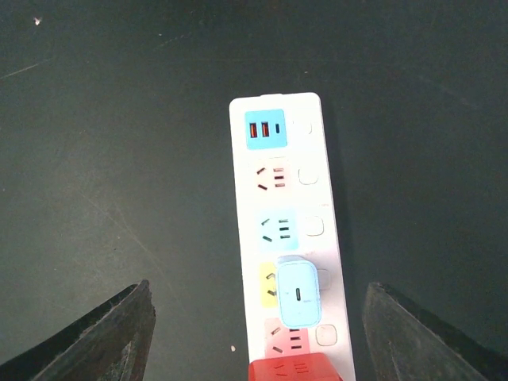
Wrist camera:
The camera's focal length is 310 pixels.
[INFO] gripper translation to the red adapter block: right 37 mm, down 128 mm, forward 66 mm
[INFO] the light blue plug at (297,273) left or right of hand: right
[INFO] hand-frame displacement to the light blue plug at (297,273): right 25 mm, down 63 mm, forward 86 mm
